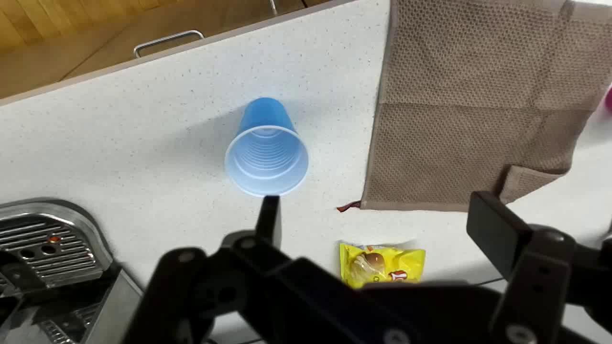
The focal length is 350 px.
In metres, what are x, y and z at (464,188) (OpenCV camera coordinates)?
(0.261, 0.034, 0.587)

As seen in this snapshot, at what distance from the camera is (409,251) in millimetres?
625

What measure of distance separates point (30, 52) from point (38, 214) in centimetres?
90.7

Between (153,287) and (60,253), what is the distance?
54.1 centimetres

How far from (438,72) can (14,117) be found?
1.782 ft

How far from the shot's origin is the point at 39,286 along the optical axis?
1.791 ft

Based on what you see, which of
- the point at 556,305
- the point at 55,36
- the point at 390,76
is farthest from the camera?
the point at 55,36

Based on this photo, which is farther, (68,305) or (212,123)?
(68,305)

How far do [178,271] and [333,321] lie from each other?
0.161 feet

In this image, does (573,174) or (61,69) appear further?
(61,69)

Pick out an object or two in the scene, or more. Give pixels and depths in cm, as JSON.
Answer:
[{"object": "brown cloth towel", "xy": [473, 114], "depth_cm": 50.4}, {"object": "round blue plastic cup", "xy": [266, 148], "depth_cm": 43.5}, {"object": "shiny yellow plastic packet", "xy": [382, 265], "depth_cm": 61.9}, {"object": "white speckled counter", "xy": [167, 110], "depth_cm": 45.3}]

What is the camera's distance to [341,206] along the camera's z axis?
58.3 centimetres

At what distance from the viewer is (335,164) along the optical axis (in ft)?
1.745

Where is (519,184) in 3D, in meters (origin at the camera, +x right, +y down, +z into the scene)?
(0.340, 0.027, 0.565)

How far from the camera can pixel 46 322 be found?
54.7 cm

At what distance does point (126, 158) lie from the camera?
1.599 feet

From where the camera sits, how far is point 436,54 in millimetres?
445

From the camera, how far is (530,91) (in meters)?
0.494
